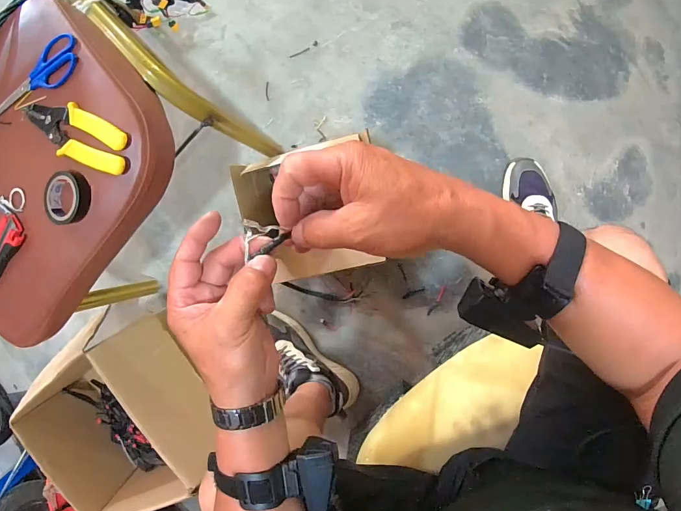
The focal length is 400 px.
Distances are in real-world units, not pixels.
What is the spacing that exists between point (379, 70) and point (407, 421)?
2.038 feet

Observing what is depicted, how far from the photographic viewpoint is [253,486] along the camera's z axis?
10.86 inches

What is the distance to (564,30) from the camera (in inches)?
25.59

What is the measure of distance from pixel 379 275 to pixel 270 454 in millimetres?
517

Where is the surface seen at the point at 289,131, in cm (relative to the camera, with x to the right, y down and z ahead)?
(-9.8, -24.4, 75.9)

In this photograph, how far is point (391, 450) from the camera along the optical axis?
20.15 inches

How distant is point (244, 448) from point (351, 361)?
1.770 ft

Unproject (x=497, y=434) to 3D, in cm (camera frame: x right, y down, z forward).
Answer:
(21.0, 22.9, 45.7)

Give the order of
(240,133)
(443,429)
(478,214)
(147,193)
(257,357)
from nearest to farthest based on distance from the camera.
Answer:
1. (478,214)
2. (257,357)
3. (147,193)
4. (443,429)
5. (240,133)

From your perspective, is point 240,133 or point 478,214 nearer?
point 478,214

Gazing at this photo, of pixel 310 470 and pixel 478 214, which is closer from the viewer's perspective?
pixel 478 214

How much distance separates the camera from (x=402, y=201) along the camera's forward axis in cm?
24.0

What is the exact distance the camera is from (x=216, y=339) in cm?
26.0

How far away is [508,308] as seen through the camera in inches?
10.74

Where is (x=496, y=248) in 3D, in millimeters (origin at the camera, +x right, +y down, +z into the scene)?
(99, -5, 239)

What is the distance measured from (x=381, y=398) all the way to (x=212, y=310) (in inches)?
24.77

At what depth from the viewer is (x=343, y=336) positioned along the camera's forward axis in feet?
2.62

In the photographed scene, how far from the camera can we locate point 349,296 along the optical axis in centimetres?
78.8

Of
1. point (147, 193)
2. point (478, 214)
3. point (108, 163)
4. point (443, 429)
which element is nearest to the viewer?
point (478, 214)

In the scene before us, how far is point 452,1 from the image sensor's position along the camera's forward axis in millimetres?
674

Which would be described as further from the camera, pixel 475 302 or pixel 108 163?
pixel 108 163

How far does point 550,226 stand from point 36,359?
1.24 metres

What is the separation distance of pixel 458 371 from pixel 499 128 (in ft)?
1.54
